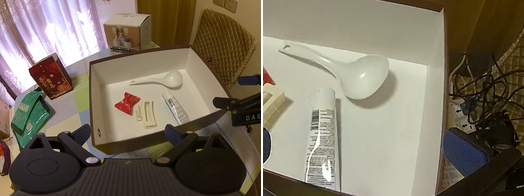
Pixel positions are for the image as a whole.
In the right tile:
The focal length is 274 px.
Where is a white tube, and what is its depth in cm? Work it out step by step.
Pixel: (323, 133)
Endpoints: (308, 140), (337, 138)
Apparent span = sqrt((337 - 308)^2 + (140 - 138)^2) = 29 px
True span: about 3.5 cm
Distance from the camera = focal length * true span / apparent span = 274 * 3.5 / 29 = 33.1 cm
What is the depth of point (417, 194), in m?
0.25
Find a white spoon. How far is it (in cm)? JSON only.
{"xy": [352, 71], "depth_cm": 38.6}
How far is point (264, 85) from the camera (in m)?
0.35
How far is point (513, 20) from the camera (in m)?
0.79
